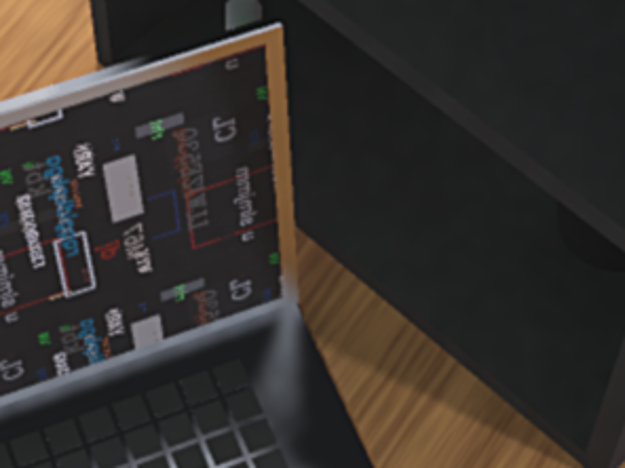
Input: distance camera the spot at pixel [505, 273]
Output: about 104.6 cm
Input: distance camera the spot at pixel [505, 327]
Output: about 102.7 cm
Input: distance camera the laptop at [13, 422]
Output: about 99.3 cm
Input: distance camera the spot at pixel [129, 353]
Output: about 101.0 cm
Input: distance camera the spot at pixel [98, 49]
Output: about 112.2 cm
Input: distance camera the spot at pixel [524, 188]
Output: about 107.5 cm
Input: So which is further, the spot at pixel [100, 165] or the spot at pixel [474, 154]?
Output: the spot at pixel [474, 154]
